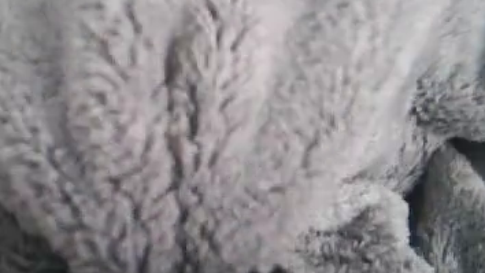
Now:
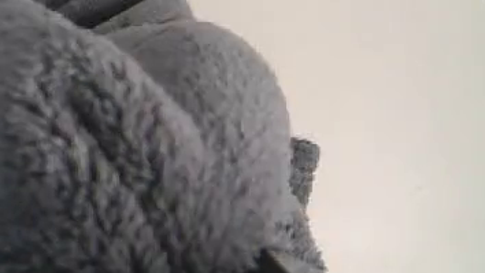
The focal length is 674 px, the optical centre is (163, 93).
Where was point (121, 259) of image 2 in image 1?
on the gripper
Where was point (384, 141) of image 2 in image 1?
out of view
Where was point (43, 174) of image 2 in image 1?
moved
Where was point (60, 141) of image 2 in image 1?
moved
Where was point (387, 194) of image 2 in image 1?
out of view
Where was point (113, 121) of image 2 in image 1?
moved
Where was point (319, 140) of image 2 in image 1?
out of view
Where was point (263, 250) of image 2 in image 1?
on the gripper
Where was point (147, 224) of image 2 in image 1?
moved
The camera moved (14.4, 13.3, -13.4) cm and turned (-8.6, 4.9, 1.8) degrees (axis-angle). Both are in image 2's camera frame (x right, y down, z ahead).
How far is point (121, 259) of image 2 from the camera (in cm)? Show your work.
Match in image 1: it moves with the camera, so can't triangulate
Depth by eye ~ 9.0 cm
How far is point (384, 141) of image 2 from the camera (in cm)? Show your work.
Match in image 1: out of view, so can't triangulate
Depth by eye ~ 38.8 cm
